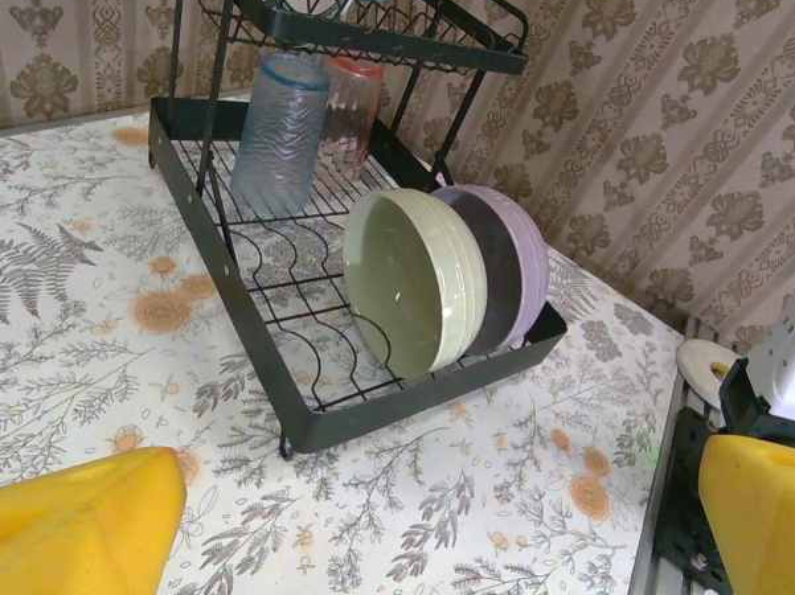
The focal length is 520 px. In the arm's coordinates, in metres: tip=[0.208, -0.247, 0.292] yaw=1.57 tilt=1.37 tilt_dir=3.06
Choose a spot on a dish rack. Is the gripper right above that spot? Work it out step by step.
Dish rack: pixel (274, 267)
Going straight down, the gripper lands: below the image
Error right in the image ≈ -0.068 m
Error up in the image ≈ 0.349 m
Image right, in the arm's axes = (cos(yaw), sin(yaw)) = (cos(1.57), sin(1.57)) = (0.001, 1.000)
Image up, in the arm's axes = (-sin(yaw), cos(yaw)) = (-1.000, 0.001)
Move = error right × image right + error up × image up = -0.068 × (0.001, 1.000) + 0.349 × (-1.000, 0.001) = (-0.349, -0.068) m
Target = tip + move = (0.208, -0.247) + (-0.349, -0.068) = (-0.141, -0.315) m
Length of the move = √((-0.349)² + (-0.068)²) = 0.356 m
Lined up (within 0.02 m)? 0.356 ≥ 0.02, so no
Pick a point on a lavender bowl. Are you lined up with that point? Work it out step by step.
Lavender bowl: pixel (512, 247)
Going straight down, the gripper lands: below the image
Error right in the image ≈ 0.116 m
Error up in the image ≈ 0.292 m
Image right, in the arm's axes = (cos(yaw), sin(yaw)) = (cos(1.57), sin(1.57)) = (0.001, 1.000)
Image up, in the arm's axes = (-sin(yaw), cos(yaw)) = (-1.000, 0.001)
Move = error right × image right + error up × image up = 0.116 × (0.001, 1.000) + 0.292 × (-1.000, 0.001) = (-0.292, 0.116) m
Target = tip + move = (0.208, -0.247) + (-0.292, 0.116) = (-0.084, -0.131) m
Length of the move = √((-0.292)² + 0.116²) = 0.314 m
Lined up (within 0.02 m)? 0.314 ≥ 0.02, so no
